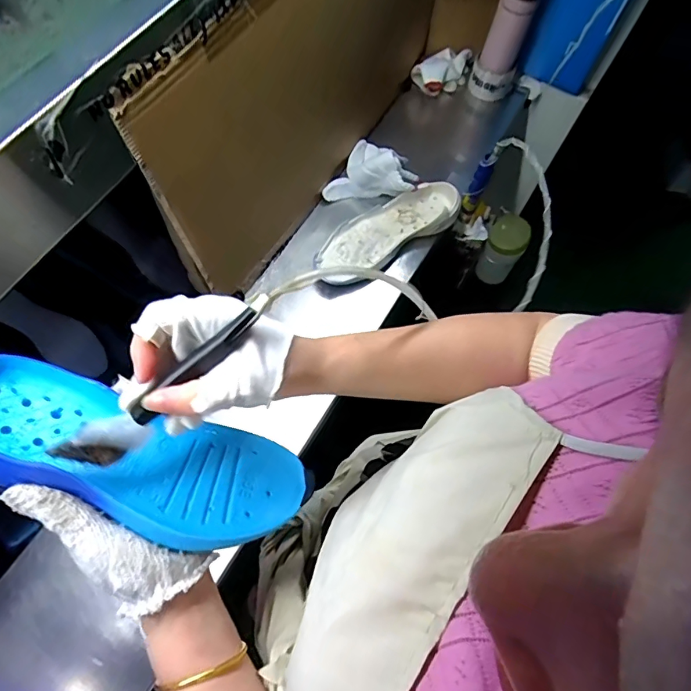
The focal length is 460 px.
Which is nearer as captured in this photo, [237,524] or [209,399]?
[209,399]

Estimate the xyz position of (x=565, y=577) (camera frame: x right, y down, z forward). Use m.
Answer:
(0.041, 0.043, 0.086)

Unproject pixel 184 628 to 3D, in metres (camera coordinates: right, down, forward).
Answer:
(-0.106, 0.187, 0.306)

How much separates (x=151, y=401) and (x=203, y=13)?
361 mm

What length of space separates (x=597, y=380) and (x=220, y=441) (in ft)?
0.89

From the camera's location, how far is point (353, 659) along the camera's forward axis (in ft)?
0.75

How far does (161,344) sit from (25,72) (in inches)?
9.65

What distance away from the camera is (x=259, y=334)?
0.970ft

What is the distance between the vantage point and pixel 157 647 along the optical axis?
30.0 centimetres

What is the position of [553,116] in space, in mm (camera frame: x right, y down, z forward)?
(458, -504, 1019)

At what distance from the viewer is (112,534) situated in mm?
299

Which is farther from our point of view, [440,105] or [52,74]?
[440,105]

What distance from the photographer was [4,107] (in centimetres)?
33.4

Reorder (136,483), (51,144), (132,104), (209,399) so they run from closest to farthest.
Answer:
(209,399)
(136,483)
(51,144)
(132,104)

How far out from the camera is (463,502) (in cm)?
24.4

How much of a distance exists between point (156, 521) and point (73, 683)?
0.45 meters

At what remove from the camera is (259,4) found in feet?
1.58

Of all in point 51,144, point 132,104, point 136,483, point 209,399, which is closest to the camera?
point 209,399

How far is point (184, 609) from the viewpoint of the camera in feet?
1.02

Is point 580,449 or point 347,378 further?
point 347,378

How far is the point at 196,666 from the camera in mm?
301

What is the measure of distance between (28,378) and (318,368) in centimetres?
20.0

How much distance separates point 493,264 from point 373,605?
79.2 centimetres
